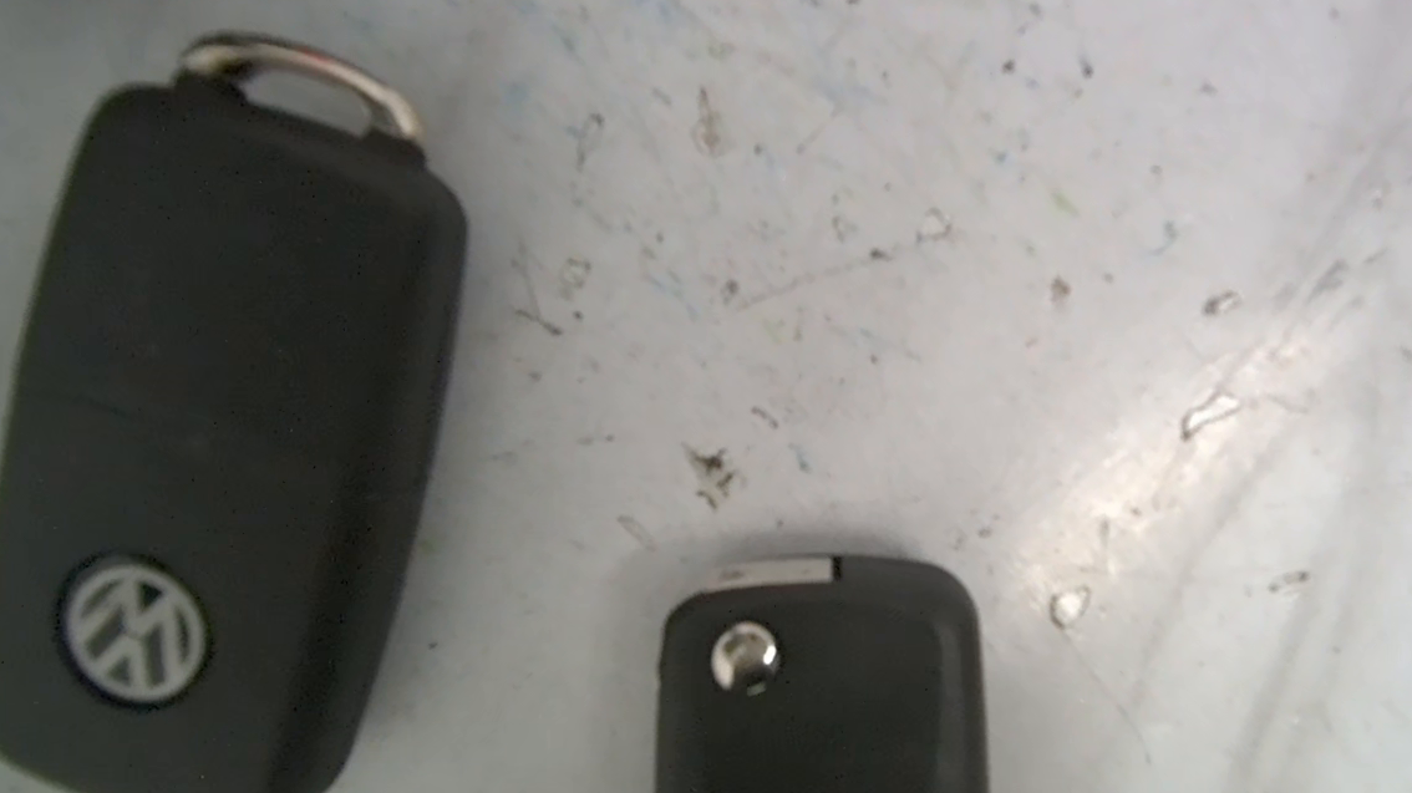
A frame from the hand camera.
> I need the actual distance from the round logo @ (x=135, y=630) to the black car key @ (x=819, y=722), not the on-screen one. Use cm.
6.1
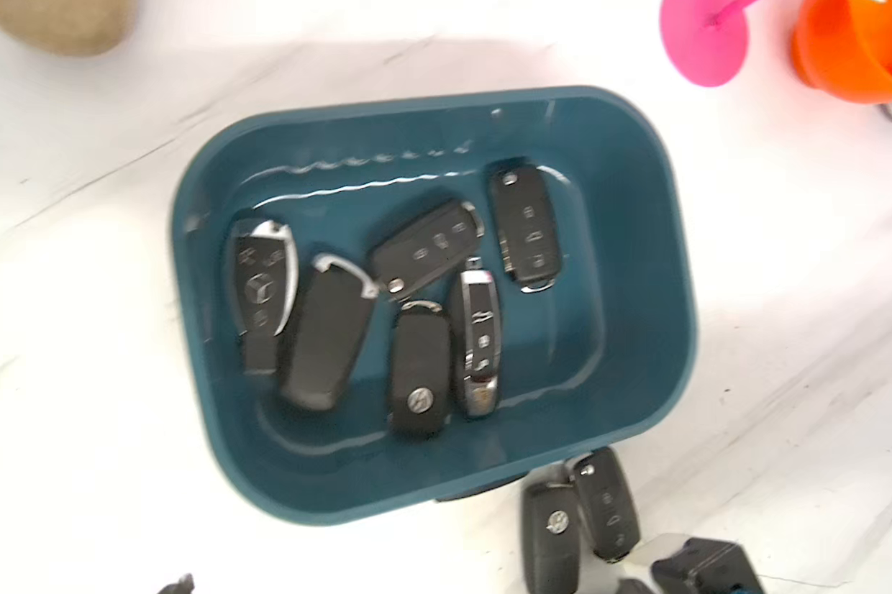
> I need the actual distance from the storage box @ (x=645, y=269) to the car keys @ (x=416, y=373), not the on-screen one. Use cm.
13.7
